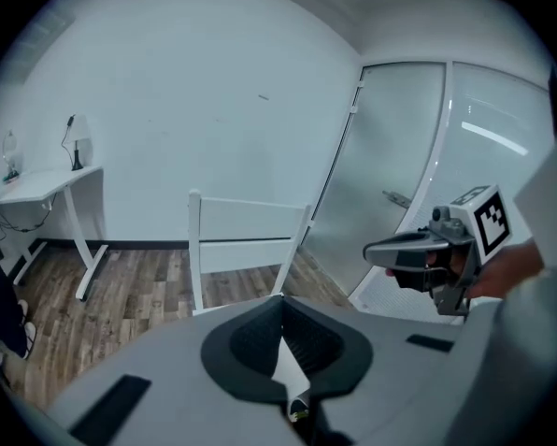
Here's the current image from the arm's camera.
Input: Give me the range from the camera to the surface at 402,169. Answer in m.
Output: 0.893 m
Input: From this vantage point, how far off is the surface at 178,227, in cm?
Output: 115.1 cm
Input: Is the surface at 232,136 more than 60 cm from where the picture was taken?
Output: yes
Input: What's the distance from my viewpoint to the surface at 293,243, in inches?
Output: 20.5 in
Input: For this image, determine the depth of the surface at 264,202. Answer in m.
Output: 1.428 m
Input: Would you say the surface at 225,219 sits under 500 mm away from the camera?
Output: yes
